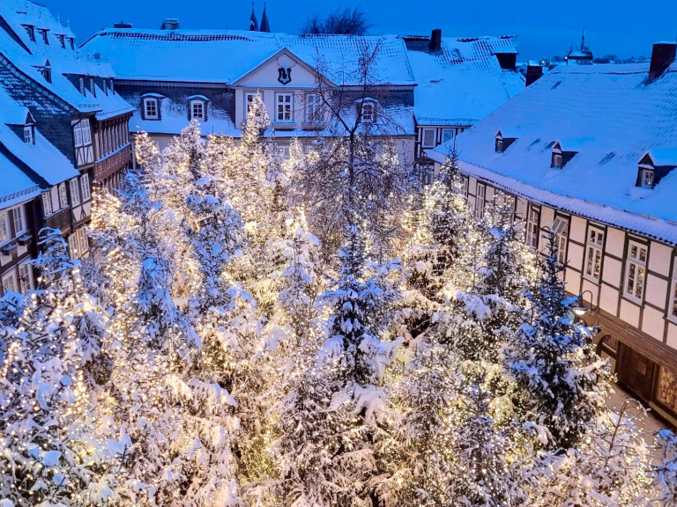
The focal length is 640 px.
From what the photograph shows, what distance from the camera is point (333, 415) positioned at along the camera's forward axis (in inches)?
460

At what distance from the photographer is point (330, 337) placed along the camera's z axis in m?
12.2

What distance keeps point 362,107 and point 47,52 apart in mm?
18894

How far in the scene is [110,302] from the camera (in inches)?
543

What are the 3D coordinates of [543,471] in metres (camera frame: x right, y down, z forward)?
(3.30, 3.52, 10.50)

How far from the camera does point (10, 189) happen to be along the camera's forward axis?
20.7 metres

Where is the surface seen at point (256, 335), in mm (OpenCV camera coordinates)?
(-1834, 1830, 14211)

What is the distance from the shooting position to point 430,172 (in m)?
40.9

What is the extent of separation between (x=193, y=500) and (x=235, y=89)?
3402 cm

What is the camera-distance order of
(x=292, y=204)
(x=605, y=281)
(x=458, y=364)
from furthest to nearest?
1. (x=292, y=204)
2. (x=605, y=281)
3. (x=458, y=364)

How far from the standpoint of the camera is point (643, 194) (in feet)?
58.4

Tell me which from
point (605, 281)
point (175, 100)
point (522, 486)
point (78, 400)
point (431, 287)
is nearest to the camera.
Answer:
point (78, 400)

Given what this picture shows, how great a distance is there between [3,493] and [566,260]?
18.4 meters

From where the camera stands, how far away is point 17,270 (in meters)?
22.4

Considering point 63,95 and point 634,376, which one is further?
point 63,95

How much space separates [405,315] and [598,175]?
9415 mm

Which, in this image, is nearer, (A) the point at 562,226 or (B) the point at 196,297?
(B) the point at 196,297

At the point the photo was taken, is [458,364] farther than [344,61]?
No

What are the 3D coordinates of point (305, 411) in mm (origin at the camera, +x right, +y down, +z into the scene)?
(-591, 2811, 11407)

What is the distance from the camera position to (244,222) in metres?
19.8

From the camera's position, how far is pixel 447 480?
10.7 meters

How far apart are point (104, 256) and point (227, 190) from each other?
12.4ft

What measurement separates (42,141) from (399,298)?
1930 centimetres
